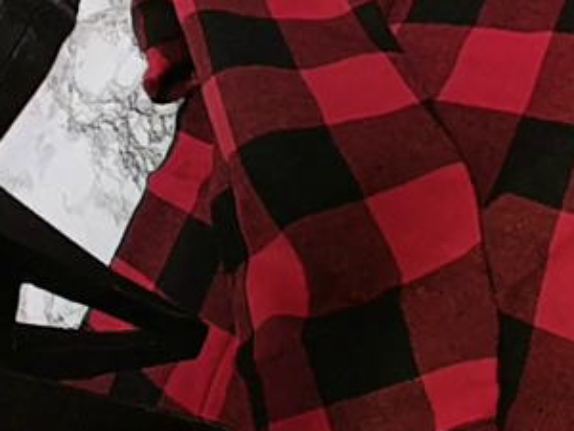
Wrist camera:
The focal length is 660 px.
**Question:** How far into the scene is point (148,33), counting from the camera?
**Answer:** approximately 13.5 inches

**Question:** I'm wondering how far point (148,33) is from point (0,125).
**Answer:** approximately 10.3 inches

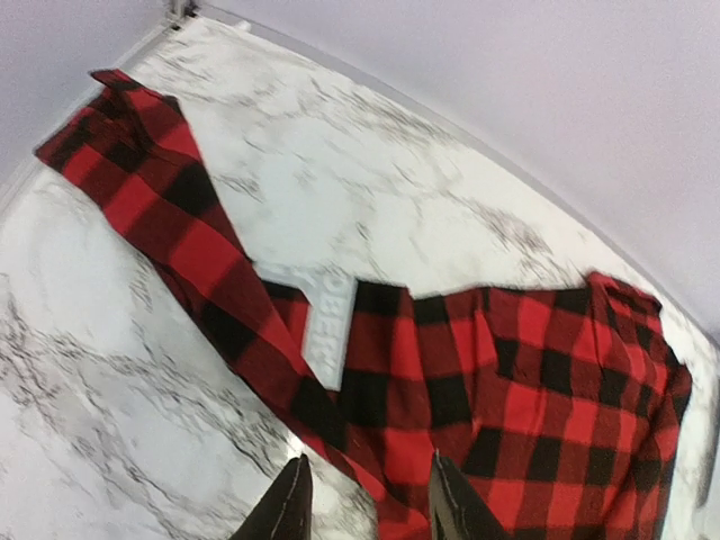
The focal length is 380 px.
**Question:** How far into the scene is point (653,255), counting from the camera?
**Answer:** approximately 16.4 inches

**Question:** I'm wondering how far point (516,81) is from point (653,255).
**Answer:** approximately 12.3 inches

